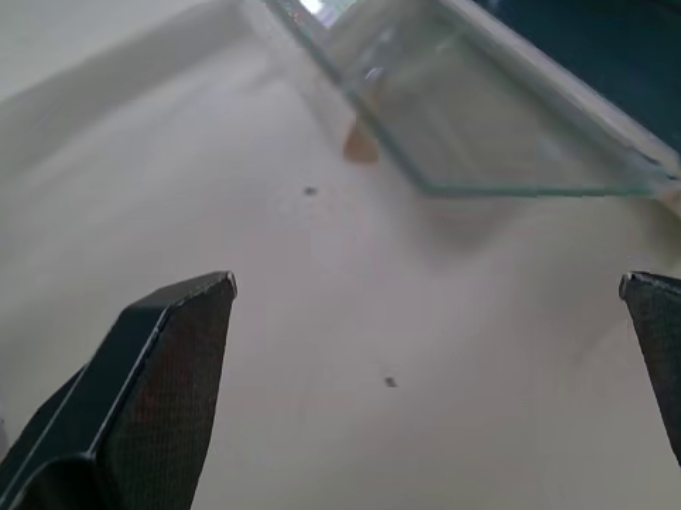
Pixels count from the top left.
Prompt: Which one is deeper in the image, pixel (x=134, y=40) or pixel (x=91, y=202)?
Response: That would be pixel (x=134, y=40).

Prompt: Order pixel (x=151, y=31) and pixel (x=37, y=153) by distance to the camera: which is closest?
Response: Pixel (x=37, y=153) is closer to the camera.

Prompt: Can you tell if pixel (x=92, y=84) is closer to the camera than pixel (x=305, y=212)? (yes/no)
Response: No.

